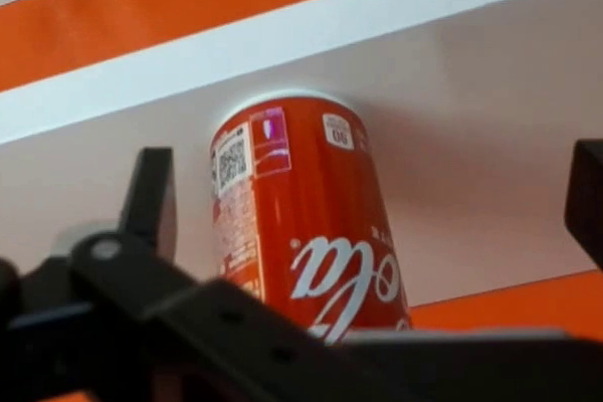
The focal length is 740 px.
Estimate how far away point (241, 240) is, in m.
0.222
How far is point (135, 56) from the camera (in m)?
0.262
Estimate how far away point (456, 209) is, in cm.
31.1
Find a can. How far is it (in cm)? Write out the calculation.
Pixel: (303, 197)
Edges: (217, 241), (384, 203)
Span in the image = sqrt((384 - 217)^2 + (241 - 203)^2) = 171 px
True span ≈ 5.5 cm
Depth = focal length * true span / span in the image = 740 * 5.5 / 171 = 23.8 cm
